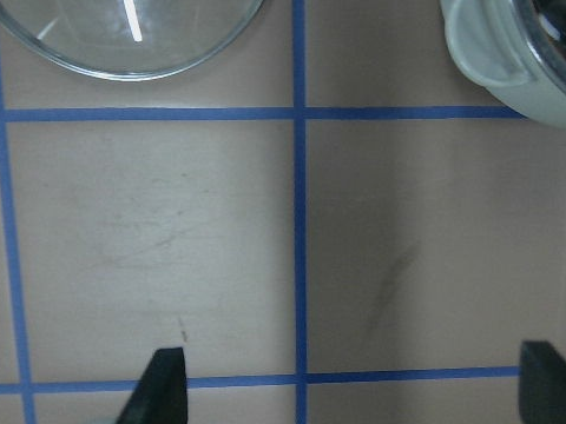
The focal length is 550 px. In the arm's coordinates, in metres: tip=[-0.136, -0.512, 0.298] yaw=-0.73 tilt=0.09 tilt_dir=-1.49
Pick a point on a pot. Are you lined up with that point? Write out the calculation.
Pot: at (480, 32)
Going straight down, the gripper lands at: (297, 170)
Error right in the image ≈ 0.111 m
Error up in the image ≈ 0.106 m
Image right, in the arm's axes = (cos(yaw), sin(yaw)) = (cos(-0.73), sin(-0.73)) = (0.745, -0.667)
Image up, in the arm's axes = (-sin(yaw), cos(yaw)) = (0.667, 0.745)
Move = error right * image right + error up * image up = 0.111 * (0.745, -0.667) + 0.106 * (0.667, 0.745) = (0.153, 0.005) m
New position = tip + move = (-0.136, -0.512) + (0.153, 0.005) = (0.017, -0.507) m
Length of the move = sqrt(0.153^2 + 0.005^2) = 0.153 m
Lined up (within 0.02 m)? 0.153 >= 0.02, so no
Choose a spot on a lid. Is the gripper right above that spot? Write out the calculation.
Lid: at (163, 8)
Going straight down, the gripper lands at: (297, 170)
Error right in the image ≈ -0.105 m
Error up in the image ≈ 0.132 m
Image right, in the arm's axes = (cos(yaw), sin(yaw)) = (cos(-0.73), sin(-0.73)) = (0.745, -0.667)
Image up, in the arm's axes = (-sin(yaw), cos(yaw)) = (0.667, 0.745)
Move = error right * image right + error up * image up = -0.105 * (0.745, -0.667) + 0.132 * (0.667, 0.745) = (0.010, 0.168) m
New position = tip + move = (-0.136, -0.512) + (0.010, 0.168) = (-0.126, -0.344) m
Length of the move = sqrt(0.010^2 + 0.168^2) = 0.168 m
Lined up (within 0.02 m)? 0.168 >= 0.02, so no
